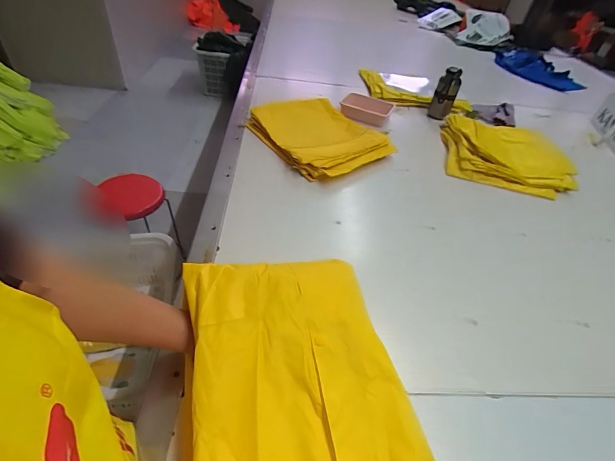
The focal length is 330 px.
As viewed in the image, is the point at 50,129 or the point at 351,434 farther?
the point at 50,129

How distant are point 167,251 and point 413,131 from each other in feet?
3.182

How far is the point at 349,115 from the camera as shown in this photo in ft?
3.666

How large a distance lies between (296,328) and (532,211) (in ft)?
2.660

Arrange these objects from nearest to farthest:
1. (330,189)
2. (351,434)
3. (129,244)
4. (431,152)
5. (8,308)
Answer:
(8,308) < (351,434) < (330,189) < (431,152) < (129,244)

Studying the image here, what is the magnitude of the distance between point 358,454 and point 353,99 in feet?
3.604

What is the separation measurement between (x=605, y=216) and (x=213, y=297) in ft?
3.378

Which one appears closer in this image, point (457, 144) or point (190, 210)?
point (457, 144)

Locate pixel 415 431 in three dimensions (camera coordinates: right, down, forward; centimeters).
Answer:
(12.1, 22.4, 36.9)

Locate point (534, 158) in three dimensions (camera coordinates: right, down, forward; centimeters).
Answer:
(71.9, -22.7, 105.0)

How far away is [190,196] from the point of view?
1990 millimetres

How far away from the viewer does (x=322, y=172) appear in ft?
2.683

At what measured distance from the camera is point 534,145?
109.9 cm

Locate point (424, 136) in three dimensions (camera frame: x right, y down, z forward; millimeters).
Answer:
(393, -316, 1113)

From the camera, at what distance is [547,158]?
1034 millimetres

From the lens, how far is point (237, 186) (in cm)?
90.0

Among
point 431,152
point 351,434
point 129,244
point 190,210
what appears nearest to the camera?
point 351,434

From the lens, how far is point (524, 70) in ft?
6.635

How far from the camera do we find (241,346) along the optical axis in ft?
1.294

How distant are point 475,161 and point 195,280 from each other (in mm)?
848

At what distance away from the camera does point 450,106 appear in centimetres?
121.3

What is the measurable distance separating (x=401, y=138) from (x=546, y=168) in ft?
1.451

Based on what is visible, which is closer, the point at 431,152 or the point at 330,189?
the point at 330,189
